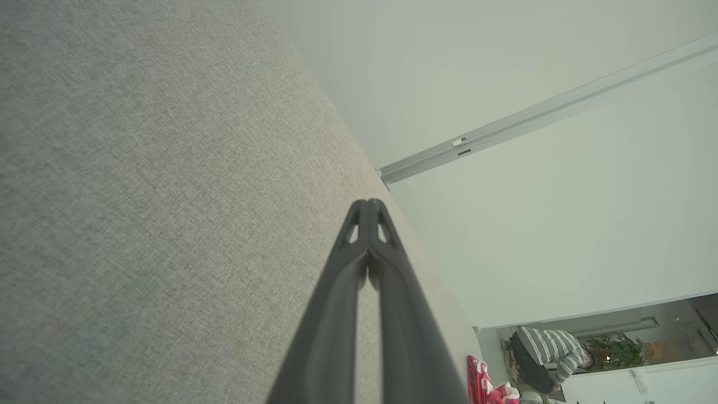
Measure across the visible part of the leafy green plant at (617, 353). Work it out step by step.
Actual size ≈ 35.7 cm
Opposite edges: (615, 334), (620, 368)
Apparent size = √((620 - 615)² + (368 - 334)²) = 34 px
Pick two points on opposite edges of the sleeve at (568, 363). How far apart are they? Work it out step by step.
Actual size ≈ 33.7 cm
Opposite edges: (555, 378), (580, 352)
Apparent size = √((580 - 555)² + (378 - 352)²) = 36 px
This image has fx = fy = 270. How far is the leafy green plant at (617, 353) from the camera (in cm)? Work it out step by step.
Depth = focal length × actual size / apparent size = 270 × 35.7 / 34 = 283.5 cm
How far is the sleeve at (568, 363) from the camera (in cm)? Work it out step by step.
Depth = focal length × actual size / apparent size = 270 × 33.7 / 36 = 252.8 cm
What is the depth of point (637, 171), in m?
0.70
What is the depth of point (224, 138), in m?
0.19
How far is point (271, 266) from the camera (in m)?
0.19
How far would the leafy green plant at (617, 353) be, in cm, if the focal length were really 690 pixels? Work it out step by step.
Depth = focal length × actual size / apparent size = 690 × 35.7 / 34 = 724.5 cm
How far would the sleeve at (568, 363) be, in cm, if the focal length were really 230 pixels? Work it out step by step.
Depth = focal length × actual size / apparent size = 230 × 33.7 / 36 = 215.3 cm
